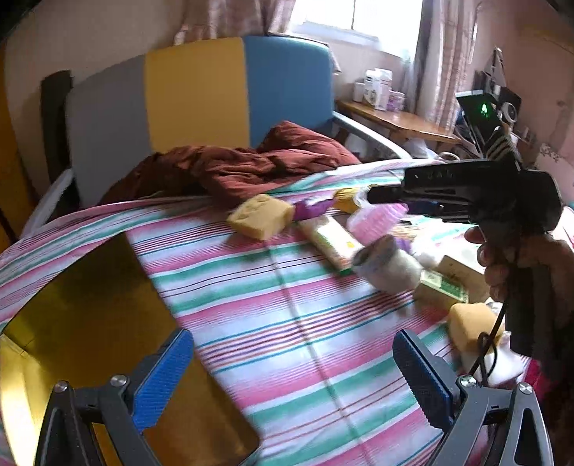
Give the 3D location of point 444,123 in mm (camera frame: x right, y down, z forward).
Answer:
(1055, -784, 1255)

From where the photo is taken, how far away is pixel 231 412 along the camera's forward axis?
15.7 cm

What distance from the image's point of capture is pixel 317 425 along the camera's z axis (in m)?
0.149

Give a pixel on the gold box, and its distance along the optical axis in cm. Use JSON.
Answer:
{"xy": [99, 337], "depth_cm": 19.3}

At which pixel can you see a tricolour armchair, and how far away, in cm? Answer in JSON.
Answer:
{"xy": [200, 100], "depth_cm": 74.6}

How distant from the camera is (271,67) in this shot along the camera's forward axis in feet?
2.547

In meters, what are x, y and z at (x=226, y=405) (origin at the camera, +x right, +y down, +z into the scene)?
(-0.054, 0.146, 0.162)

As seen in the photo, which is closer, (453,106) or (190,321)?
(190,321)

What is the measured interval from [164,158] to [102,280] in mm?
244

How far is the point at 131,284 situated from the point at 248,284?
153 mm

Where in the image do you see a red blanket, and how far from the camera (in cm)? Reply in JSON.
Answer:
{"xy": [235, 170], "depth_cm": 37.2}

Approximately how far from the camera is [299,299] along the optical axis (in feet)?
0.829

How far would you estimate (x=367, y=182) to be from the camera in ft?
1.551

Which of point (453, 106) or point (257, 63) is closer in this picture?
point (257, 63)

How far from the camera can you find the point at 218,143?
849 millimetres

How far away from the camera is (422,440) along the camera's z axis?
12.7cm

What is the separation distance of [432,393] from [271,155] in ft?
1.497

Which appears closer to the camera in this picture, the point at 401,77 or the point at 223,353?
the point at 223,353

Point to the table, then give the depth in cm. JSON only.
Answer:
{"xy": [294, 337], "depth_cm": 21.8}

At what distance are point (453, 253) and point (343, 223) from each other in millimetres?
173

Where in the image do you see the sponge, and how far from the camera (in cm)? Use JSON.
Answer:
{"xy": [259, 215], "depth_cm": 31.1}

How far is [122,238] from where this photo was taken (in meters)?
0.248
